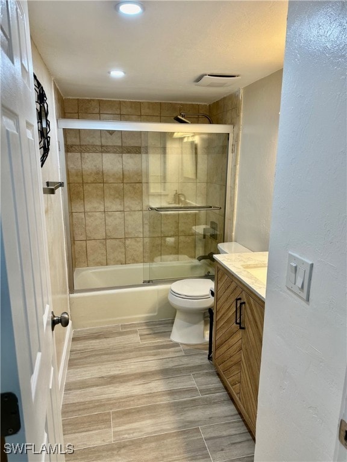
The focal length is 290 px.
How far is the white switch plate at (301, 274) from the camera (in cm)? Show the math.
Endpoints: (289, 252), (308, 302)
Physical span ≈ 16.7 cm
Apparent span = sqrt((308 - 289)^2 + (302 - 252)^2) = 53 px
Distance = focal length * physical span / apparent span = 290 * 16.7 / 53 = 91.4 cm
